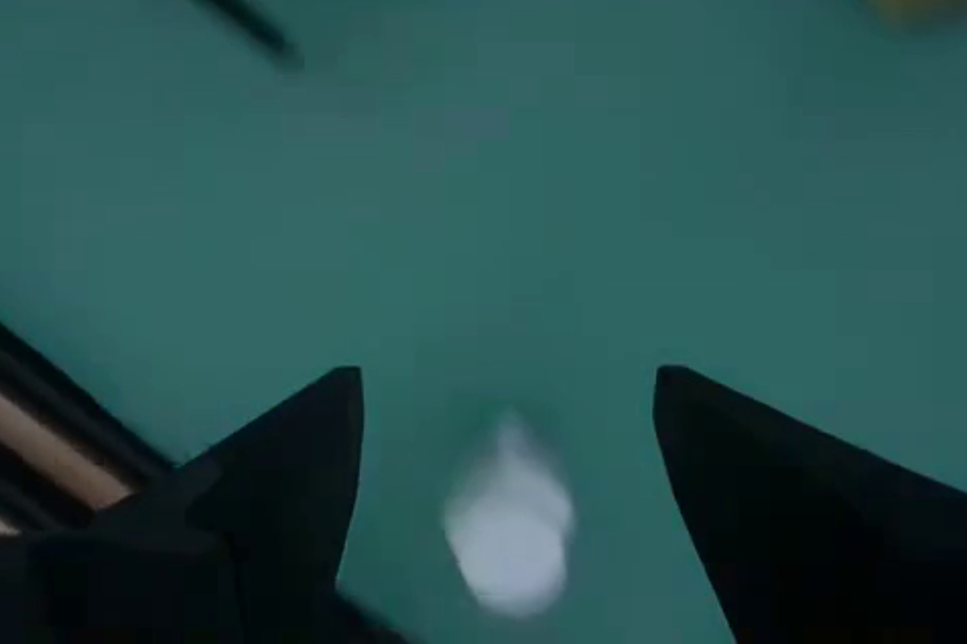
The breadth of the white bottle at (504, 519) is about 2.6 in.
